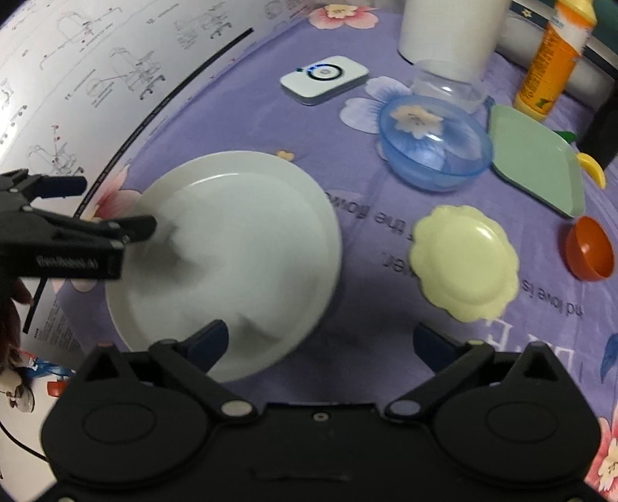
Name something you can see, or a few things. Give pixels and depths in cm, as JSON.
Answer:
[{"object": "white plate", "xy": [232, 247], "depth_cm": 20.3}]

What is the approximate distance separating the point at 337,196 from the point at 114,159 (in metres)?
0.275

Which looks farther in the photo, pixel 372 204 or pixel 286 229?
pixel 372 204

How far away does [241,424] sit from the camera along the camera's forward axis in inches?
2.00

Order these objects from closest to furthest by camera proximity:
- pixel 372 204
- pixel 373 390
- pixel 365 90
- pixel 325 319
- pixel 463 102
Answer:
pixel 373 390, pixel 325 319, pixel 372 204, pixel 463 102, pixel 365 90

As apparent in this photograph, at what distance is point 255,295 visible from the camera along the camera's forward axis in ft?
0.619

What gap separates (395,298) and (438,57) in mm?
336

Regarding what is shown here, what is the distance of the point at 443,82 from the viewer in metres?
0.312

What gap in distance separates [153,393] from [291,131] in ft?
0.874

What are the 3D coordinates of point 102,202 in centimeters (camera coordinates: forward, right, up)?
(24.3, -23.7, 5.8)

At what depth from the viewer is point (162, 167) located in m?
0.253

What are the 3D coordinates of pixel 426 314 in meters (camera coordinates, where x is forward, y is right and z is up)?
(0.190, 0.075, -0.041)

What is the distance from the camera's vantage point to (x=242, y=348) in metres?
0.174

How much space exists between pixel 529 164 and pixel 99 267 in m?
0.392

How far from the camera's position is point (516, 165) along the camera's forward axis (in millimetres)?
251

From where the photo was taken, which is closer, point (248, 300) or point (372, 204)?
point (248, 300)

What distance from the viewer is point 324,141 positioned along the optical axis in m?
0.261

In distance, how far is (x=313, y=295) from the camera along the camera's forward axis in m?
0.183
